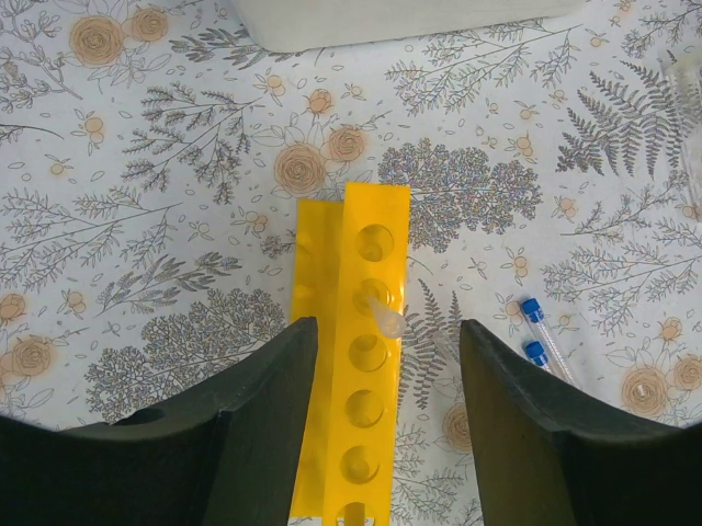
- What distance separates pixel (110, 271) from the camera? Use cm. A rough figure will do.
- Roughly 37 centimeters.
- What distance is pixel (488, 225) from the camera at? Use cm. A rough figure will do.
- Pixel (488, 225) sits about 36 centimeters away.
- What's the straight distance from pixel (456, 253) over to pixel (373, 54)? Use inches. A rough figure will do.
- Straight line: 7 inches.
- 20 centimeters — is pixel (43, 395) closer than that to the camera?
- No
